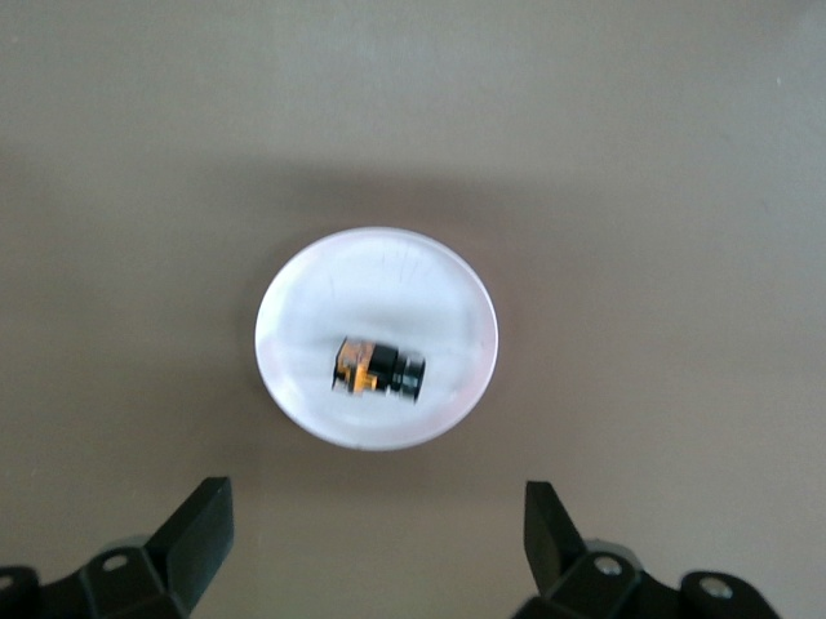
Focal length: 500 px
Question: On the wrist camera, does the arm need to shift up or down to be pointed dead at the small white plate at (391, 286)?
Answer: up

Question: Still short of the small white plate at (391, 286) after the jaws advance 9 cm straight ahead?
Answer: yes

